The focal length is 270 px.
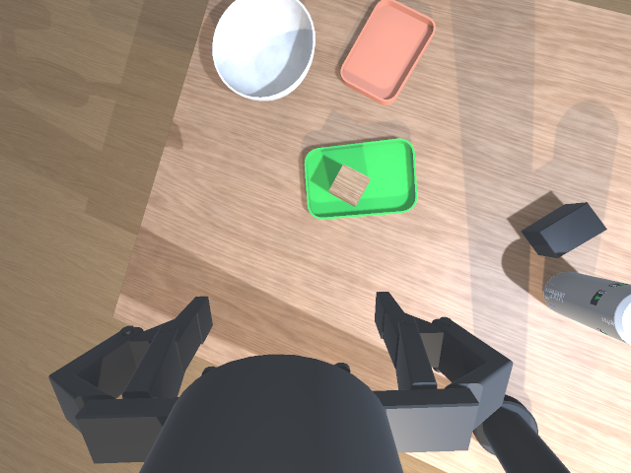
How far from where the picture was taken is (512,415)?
400 millimetres

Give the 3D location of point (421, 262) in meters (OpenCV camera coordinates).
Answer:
(0.170, 0.042, 0.439)

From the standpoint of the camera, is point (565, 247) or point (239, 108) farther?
point (239, 108)

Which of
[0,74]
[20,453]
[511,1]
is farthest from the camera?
[20,453]

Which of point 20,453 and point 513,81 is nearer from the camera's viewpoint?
point 513,81

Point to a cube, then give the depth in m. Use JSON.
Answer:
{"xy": [349, 185], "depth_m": 0.403}

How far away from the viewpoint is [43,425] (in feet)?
5.560

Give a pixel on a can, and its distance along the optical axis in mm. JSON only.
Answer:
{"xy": [592, 303], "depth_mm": 329}

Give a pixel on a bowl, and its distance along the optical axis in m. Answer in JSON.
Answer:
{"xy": [263, 47], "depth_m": 0.457}

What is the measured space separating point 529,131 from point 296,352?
509 mm

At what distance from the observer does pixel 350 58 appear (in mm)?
438

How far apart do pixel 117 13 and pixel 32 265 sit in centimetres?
154.5

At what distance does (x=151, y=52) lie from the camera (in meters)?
1.479

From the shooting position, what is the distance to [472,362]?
9.5cm

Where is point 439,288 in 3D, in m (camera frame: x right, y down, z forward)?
(0.198, 0.083, 0.437)

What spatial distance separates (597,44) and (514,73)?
113 millimetres

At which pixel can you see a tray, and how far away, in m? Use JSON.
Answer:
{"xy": [372, 161], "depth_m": 0.441}

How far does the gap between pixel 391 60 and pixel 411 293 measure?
0.371 metres

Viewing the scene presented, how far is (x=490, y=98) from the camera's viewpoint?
0.414 meters

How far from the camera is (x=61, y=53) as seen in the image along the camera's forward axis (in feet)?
5.118

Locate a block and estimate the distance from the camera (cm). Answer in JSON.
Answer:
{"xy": [564, 230], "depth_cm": 36.9}

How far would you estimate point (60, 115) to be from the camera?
157.9 centimetres
